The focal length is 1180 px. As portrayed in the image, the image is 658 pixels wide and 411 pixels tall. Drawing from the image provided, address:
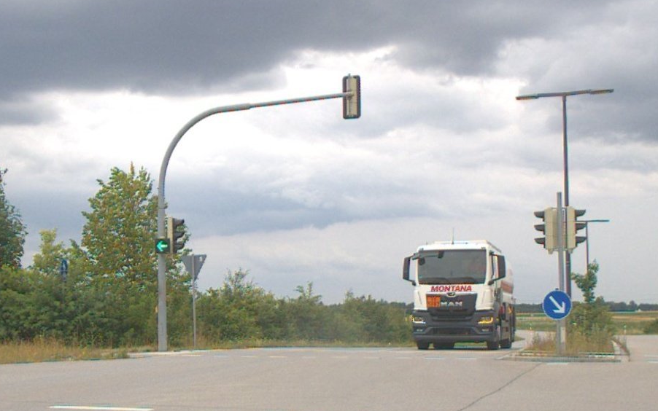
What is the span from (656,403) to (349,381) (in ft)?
16.8

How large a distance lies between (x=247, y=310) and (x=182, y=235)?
5127 millimetres

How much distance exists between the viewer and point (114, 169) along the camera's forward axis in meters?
37.1

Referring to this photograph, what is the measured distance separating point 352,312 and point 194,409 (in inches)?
1845

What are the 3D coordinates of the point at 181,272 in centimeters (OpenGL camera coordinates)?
(-483, -209, -3836)

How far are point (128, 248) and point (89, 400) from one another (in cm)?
2058

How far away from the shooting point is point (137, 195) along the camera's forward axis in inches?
1444

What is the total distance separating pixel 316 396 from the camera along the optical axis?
1594 cm

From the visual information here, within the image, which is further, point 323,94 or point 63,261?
point 63,261

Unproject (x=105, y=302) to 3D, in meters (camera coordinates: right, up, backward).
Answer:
(-6.48, -2.66, -33.68)

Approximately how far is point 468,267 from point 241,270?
1225cm

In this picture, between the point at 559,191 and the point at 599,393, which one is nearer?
the point at 599,393

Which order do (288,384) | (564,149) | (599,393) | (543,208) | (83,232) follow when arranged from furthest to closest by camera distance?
(83,232) > (564,149) > (543,208) > (288,384) > (599,393)

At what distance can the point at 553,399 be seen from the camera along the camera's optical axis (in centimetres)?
1535

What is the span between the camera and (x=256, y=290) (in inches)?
1742

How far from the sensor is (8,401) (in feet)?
50.1

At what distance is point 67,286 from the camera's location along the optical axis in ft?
110

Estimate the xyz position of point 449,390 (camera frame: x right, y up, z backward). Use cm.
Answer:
(170, -252, -1695)

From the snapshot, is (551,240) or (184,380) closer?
(184,380)

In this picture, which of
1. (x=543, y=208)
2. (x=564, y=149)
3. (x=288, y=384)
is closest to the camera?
(x=288, y=384)

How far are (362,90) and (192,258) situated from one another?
7.69m

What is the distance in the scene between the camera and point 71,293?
32860mm

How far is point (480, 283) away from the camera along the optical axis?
34516mm
